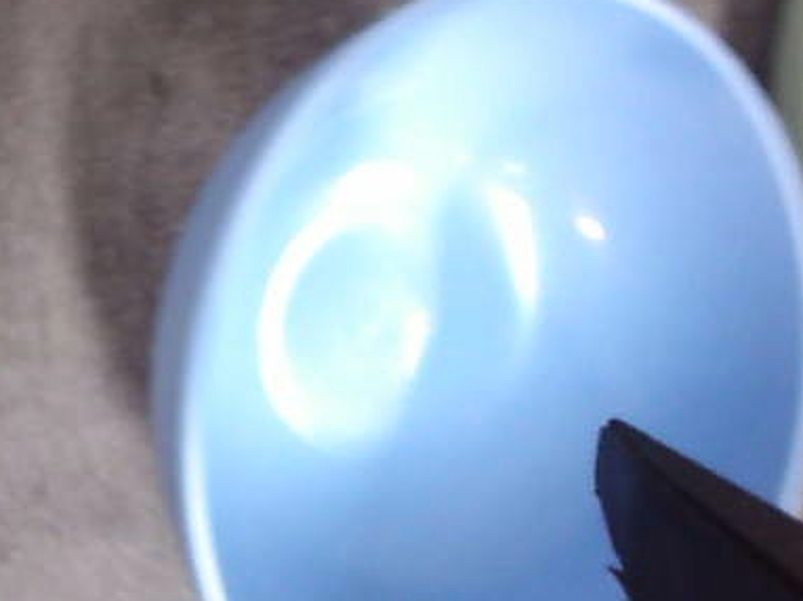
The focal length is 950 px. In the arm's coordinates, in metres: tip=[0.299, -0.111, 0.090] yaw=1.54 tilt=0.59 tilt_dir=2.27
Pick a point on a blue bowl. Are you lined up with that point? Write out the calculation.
Blue bowl: at (513, 228)
Where the gripper would land: (114, 386)
Gap right in the picture ~ 0.085 m
Gap up in the picture ~ 0.031 m
Picture right, in the arm's axes = (cos(yaw), sin(yaw)) = (cos(1.54), sin(1.54)) = (0.031, 1.000)
Picture up, in the arm's axes = (-sin(yaw), cos(yaw)) = (-1.000, 0.031)
Move = gap right * picture right + gap up * picture up = 0.085 * (0.031, 1.000) + 0.031 * (-1.000, 0.031) = (-0.028, 0.086) m
Goal = tip + move = (0.299, -0.111) + (-0.028, 0.086) = (0.271, -0.025) m
Length of the move = sqrt((-0.028)**2 + 0.086**2) = 0.090 m
Lined up (within 0.02 m)? 0.090 >= 0.02, so no
